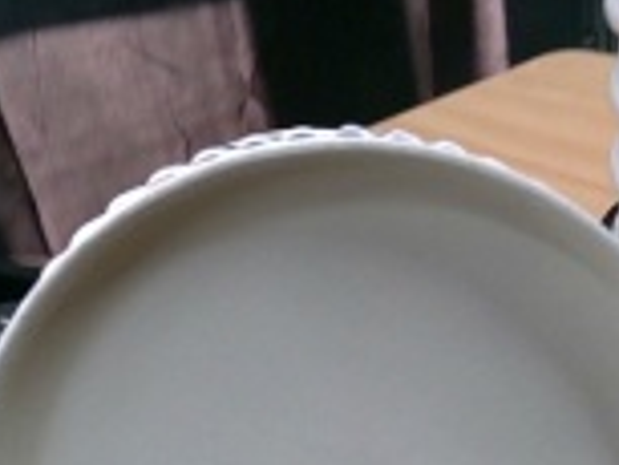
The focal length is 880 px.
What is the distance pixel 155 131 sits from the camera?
1.34 meters

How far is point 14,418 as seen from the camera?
74mm

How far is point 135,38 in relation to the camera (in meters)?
1.28

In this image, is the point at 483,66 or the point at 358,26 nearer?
the point at 358,26

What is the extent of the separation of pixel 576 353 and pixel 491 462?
0.040ft

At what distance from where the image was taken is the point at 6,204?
4.107ft

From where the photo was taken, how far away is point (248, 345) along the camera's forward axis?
7.7 centimetres

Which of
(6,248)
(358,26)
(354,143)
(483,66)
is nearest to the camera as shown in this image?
(354,143)

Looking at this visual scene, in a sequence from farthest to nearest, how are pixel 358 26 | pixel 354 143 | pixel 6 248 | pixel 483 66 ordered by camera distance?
pixel 483 66 > pixel 358 26 > pixel 6 248 > pixel 354 143

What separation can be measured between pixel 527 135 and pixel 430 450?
506 millimetres

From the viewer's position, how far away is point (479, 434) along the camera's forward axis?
0.08 m

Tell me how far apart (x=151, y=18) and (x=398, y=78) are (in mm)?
464

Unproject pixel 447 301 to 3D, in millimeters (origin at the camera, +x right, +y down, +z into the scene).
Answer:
(12, 6, 78)

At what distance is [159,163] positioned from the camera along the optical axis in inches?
53.78

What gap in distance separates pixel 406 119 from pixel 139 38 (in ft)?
2.46

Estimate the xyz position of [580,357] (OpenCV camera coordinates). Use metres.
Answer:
(0.023, 0.011, 0.078)

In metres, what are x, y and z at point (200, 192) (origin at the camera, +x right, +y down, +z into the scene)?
(-0.009, -0.003, 0.075)

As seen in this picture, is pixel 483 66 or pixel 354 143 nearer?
pixel 354 143

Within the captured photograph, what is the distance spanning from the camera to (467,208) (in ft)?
0.25

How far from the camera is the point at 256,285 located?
0.08m
